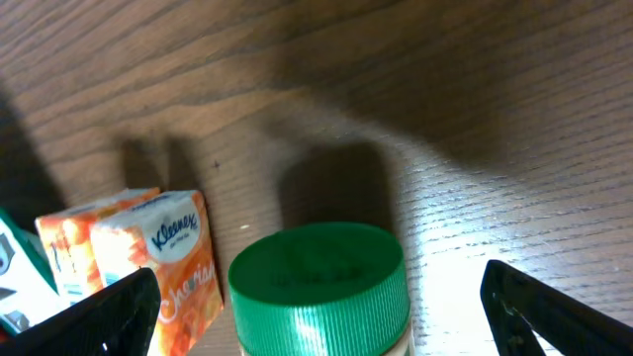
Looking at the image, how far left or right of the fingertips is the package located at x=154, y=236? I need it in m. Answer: About 0.068 meters left, I think.
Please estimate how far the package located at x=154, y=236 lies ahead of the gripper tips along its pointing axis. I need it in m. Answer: 0.041 meters or so.
